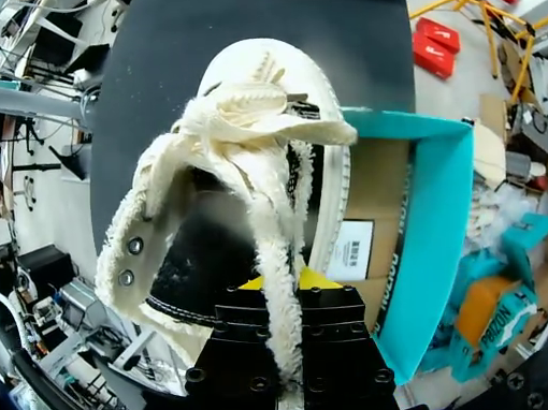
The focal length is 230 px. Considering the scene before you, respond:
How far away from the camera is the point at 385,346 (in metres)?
0.333

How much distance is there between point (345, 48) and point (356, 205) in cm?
27.5

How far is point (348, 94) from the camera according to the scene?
0.327 meters

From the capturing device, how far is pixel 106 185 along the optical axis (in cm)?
41.2

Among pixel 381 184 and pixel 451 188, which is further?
pixel 381 184

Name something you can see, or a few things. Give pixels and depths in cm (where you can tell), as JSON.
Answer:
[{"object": "shoe", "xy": [232, 189]}, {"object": "shoebox", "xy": [433, 221], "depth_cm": 25.4}]

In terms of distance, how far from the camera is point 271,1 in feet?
1.005

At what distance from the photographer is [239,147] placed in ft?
0.267

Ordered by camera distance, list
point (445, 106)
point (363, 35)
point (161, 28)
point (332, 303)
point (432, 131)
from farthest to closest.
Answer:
point (445, 106) > point (161, 28) > point (363, 35) > point (432, 131) > point (332, 303)

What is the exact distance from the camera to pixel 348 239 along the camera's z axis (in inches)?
14.35

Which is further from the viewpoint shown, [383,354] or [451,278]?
[383,354]

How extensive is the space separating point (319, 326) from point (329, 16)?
1.502ft

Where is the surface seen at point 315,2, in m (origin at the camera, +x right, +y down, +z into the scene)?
(0.070, -0.382, 0.298)

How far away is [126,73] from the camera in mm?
362

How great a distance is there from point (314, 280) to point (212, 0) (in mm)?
527

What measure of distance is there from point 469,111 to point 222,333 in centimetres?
153.5

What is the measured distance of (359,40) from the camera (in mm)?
304

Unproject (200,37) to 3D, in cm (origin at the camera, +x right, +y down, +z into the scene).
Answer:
(-15.1, -31.8, 33.4)
